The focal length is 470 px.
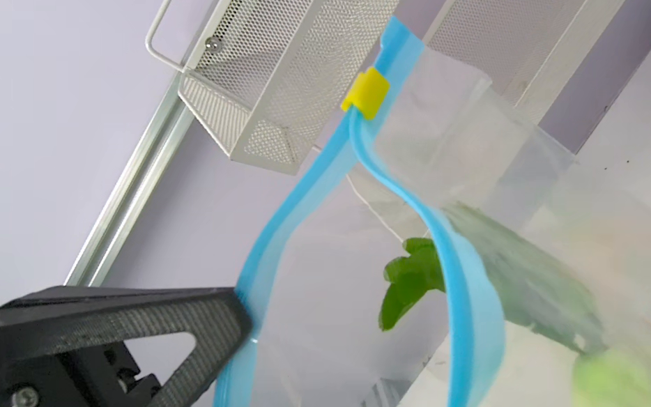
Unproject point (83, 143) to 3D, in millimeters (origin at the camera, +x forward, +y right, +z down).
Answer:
(488, -211, -50)

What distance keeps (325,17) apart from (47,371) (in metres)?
0.244

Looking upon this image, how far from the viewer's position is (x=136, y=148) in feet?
1.583

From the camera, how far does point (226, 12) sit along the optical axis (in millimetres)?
438

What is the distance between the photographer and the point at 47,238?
1.698 feet

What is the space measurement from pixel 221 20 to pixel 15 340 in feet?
1.114

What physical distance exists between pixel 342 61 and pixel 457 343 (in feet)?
0.987

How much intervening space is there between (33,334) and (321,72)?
0.246m

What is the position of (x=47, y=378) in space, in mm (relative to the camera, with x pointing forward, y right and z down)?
(162, -81, 50)

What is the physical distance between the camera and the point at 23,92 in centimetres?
46.7

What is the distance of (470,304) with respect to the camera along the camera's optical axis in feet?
0.270

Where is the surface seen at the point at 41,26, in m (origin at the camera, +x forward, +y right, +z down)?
(0.450, -0.224, -0.136)

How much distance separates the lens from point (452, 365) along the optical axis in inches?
3.26

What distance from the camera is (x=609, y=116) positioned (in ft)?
1.621

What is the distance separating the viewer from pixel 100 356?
7.13 inches

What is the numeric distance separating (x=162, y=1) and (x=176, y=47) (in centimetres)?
3.7

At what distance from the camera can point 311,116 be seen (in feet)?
1.212

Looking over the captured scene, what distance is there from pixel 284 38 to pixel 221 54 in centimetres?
5.6
